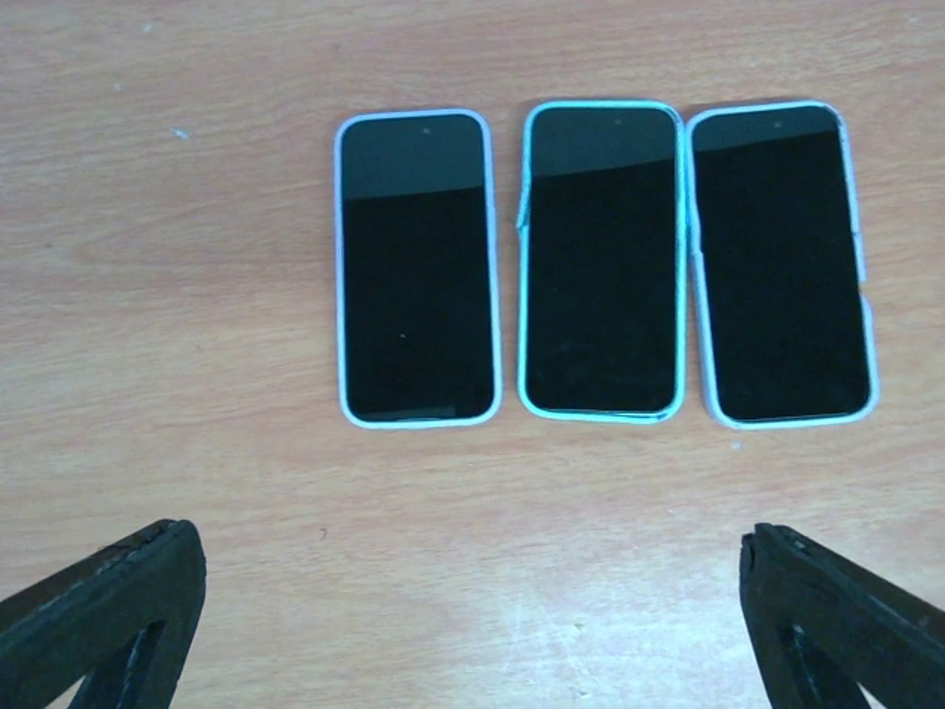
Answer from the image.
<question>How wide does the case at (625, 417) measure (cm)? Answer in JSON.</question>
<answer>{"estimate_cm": 7.7}</answer>
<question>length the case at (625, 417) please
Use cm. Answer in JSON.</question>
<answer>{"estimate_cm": 15.3}</answer>
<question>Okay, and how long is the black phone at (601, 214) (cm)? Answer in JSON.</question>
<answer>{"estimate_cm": 15.2}</answer>
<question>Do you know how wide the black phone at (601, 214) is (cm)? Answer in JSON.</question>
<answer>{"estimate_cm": 7.5}</answer>
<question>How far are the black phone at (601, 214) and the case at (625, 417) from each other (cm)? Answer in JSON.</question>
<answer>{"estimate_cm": 9.5}</answer>
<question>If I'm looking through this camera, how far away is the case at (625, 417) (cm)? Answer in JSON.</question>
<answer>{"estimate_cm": 26.3}</answer>
